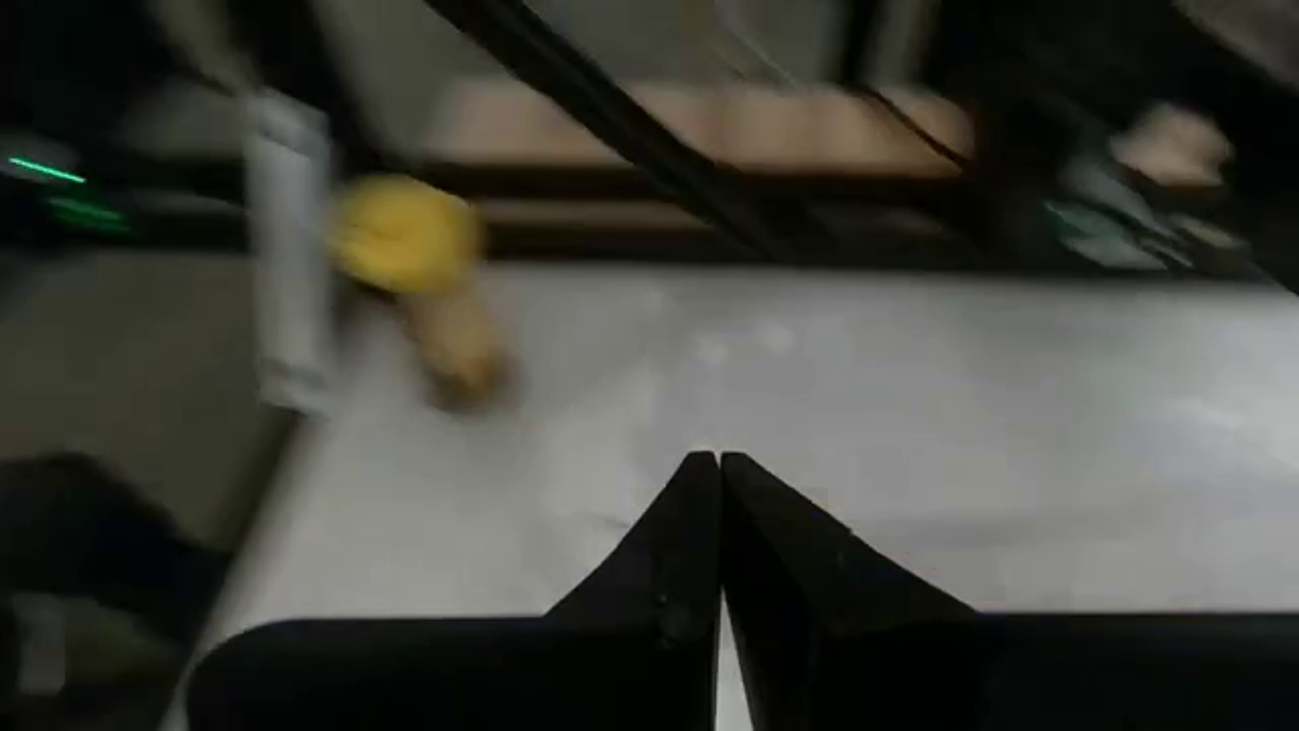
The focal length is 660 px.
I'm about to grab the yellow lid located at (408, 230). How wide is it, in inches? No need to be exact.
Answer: 2 inches
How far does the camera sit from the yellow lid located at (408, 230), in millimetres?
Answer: 251 millimetres
